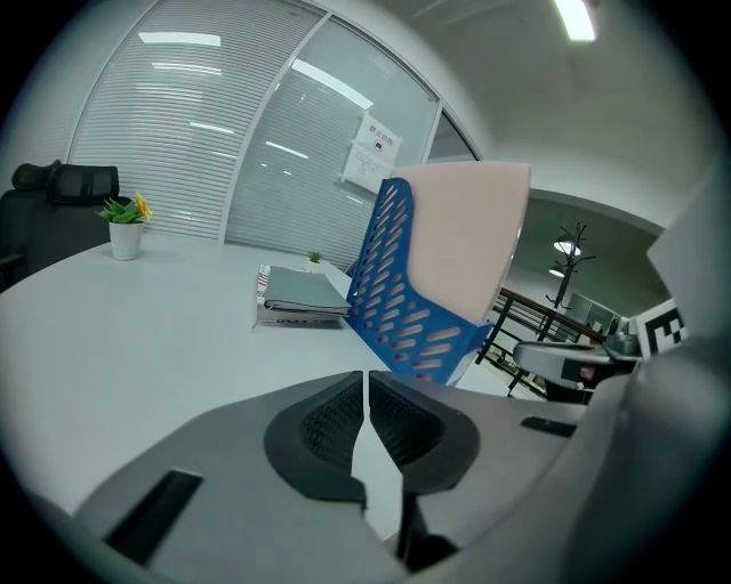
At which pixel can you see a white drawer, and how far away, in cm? I can't answer that: there isn't a white drawer in the photo.
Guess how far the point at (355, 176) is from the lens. Around 88.4 centimetres.
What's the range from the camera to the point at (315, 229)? The camera is 90.4 centimetres from the point at (315, 229).
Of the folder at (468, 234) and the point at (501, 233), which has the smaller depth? I'd say the point at (501, 233).
